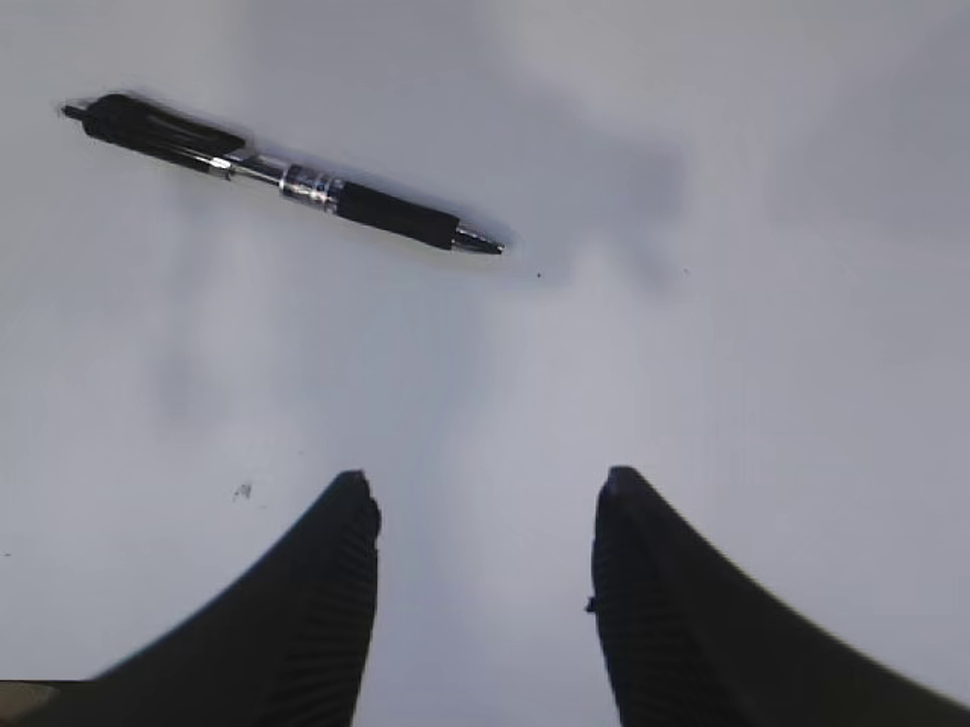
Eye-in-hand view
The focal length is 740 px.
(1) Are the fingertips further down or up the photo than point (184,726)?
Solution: Up.
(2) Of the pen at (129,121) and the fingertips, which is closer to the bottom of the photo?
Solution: The fingertips.
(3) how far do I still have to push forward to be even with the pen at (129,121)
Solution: 5.8 inches.
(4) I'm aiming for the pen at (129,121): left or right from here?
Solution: Left.
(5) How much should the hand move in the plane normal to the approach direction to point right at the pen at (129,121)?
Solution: Left 4.3 inches, up 1.4 inches.
